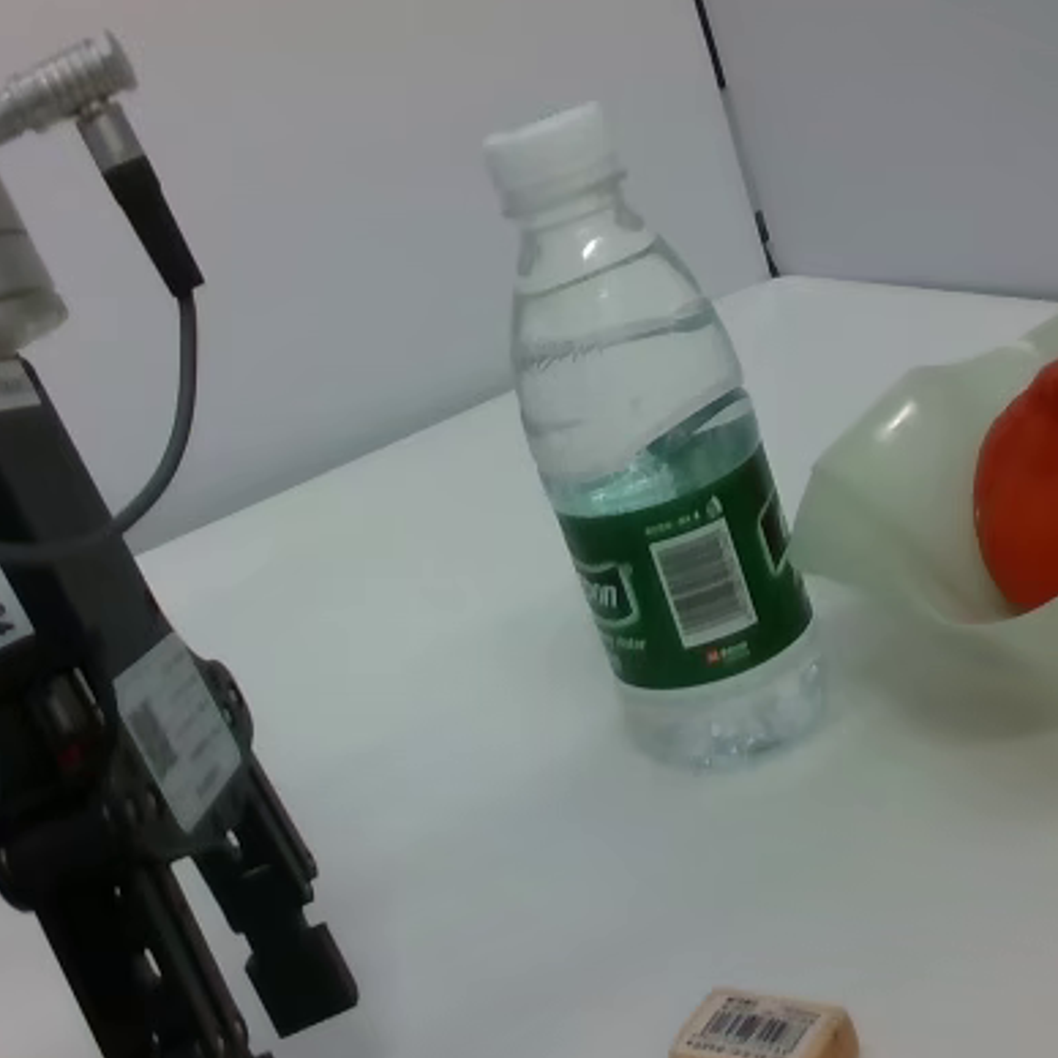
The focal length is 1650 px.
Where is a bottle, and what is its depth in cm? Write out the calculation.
Location: (669, 533)
Endpoints: (539, 122), (749, 753)
Apparent size = √((749 − 539)² + (753 − 122)²) = 665 px
True size ≈ 17.5 cm
Distance from the camera = focal length × true size / apparent size = 1650 × 17.5 / 665 = 43.4 cm
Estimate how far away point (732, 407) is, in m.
0.426
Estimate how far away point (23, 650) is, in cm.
30.3
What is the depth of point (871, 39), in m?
0.781
